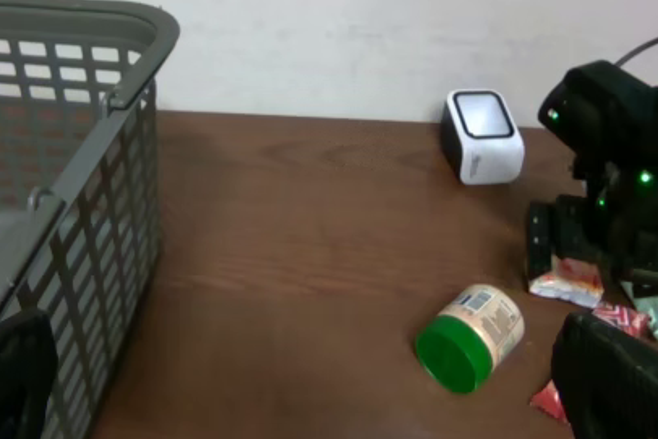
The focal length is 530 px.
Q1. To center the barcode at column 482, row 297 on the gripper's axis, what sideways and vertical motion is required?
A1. Right 6.6 in and down 10.3 in

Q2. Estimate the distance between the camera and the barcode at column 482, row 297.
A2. About 19.1 in

